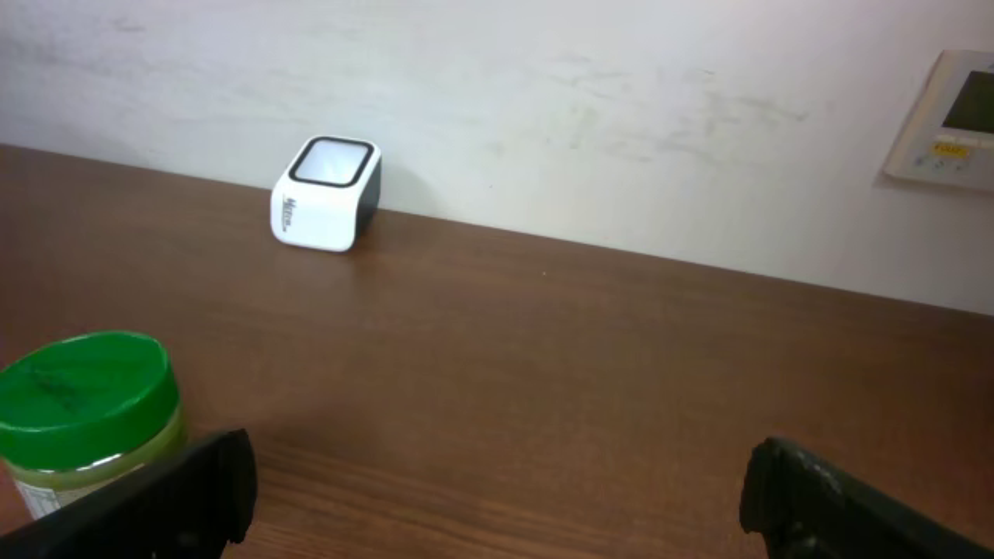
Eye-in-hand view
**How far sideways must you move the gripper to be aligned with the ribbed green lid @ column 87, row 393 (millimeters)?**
left 176 mm

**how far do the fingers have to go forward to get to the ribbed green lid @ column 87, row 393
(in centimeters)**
10.2 cm

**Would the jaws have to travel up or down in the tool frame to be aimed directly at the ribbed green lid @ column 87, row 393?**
down

